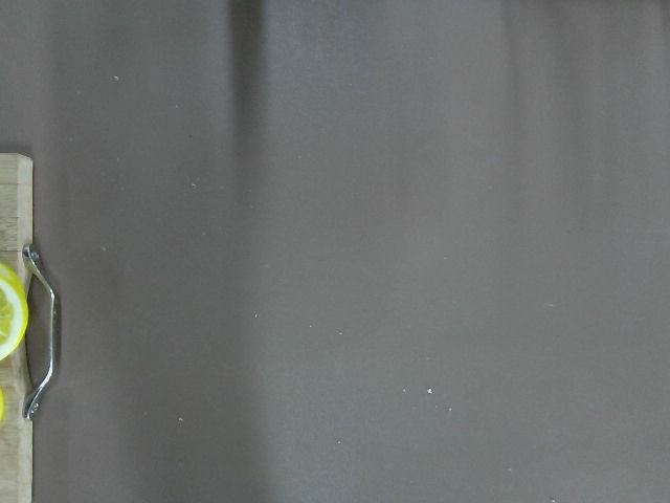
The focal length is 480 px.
Along the viewing direction, how far away is the spot at (320, 410)?
34.5 centimetres.
please estimate depth for the spot at (17, 376)
32.0 centimetres.
Estimate the true distance between the spot at (124, 322) and the spot at (282, 370).
11.5 centimetres.
